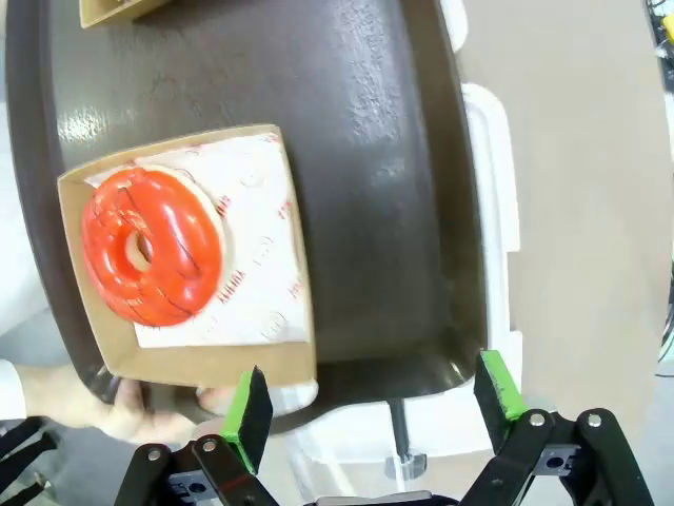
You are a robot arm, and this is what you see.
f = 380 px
camera to the point at (518, 95) distance pls
Give it in inches. Reply in plain English. Answer: 14.0in.
Is the point at (531, 406) nearer to the point the photo was taken from than the point at (256, 490)? Answer: no
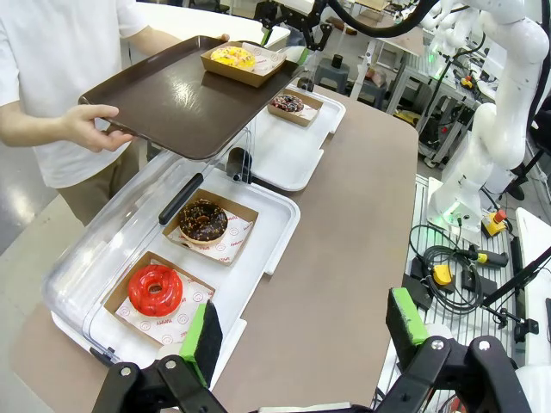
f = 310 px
camera to the point at (360, 47) distance pls
Give it in inches. Reply in plain English. Answer: 163.1in.
Is the point at (433, 157) nearer to the point the photo was taken from than the point at (293, 197)? Answer: no
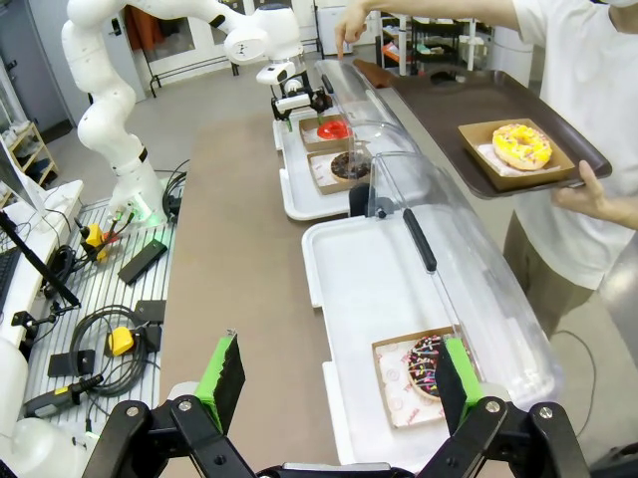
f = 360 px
camera to the point at (36, 150) distance pls
Give it in inches. Reply in plain English. Answer: 99.5in.
Is the point at (432, 262) nearer to the point the photo was taken from than the point at (412, 63)? Answer: yes
